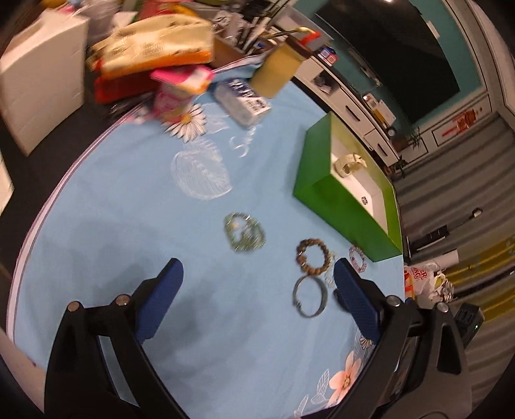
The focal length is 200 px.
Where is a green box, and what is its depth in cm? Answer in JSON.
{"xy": [325, 190], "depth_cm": 26.4}
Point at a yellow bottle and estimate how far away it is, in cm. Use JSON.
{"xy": [280, 69], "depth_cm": 31.5}
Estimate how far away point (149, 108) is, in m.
0.204
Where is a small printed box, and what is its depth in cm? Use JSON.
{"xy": [241, 98], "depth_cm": 26.7}
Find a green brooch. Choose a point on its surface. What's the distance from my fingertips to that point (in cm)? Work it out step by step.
Where the fingertips would meet: pixel (257, 256), depth ≈ 13.1 cm
Green brooch: pixel (245, 232), depth ≈ 22.1 cm
Ahead = object depth - fingertip depth = 22.1 - 13.1 = 9.0 cm
Right of the fingertips ≈ -1.4 cm
Down from the fingertips ≈ -0.3 cm
Total distance = sqrt(ahead^2 + right^2 + down^2) = sqrt(9.0^2 + (-1.4)^2 + (-0.3)^2) = 9.1 cm
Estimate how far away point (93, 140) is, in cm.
15.0
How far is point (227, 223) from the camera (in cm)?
21.1
